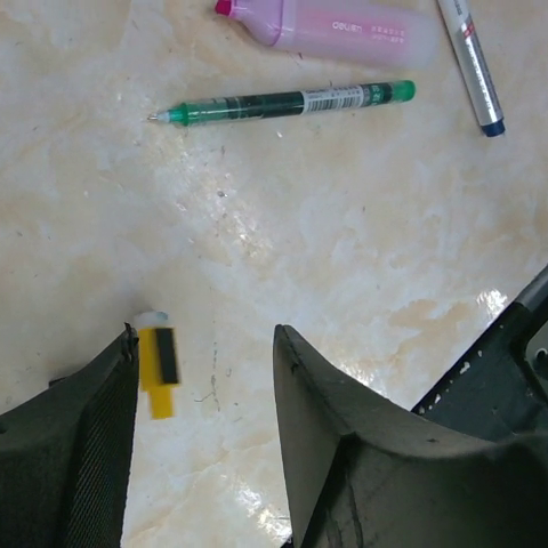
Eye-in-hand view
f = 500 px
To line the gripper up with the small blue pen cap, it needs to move 14 cm to the right.
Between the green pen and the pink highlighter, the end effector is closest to the green pen.
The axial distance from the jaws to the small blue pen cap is 13 cm.
